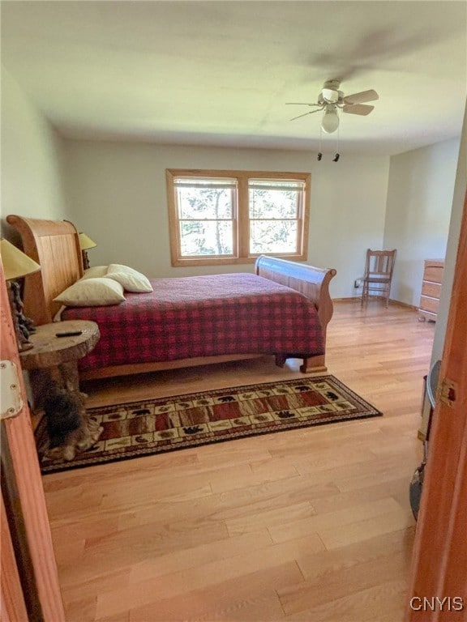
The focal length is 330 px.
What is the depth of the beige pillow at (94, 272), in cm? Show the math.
Edges: (81, 278), (107, 266)
Physical size ≈ 30.0 cm
Apparent size = sqrt((107 - 81)^2 + (278 - 266)^2) = 29 px
Distance from the camera = focal length * physical size / apparent size = 330 * 30.0 / 29 = 341.4 cm
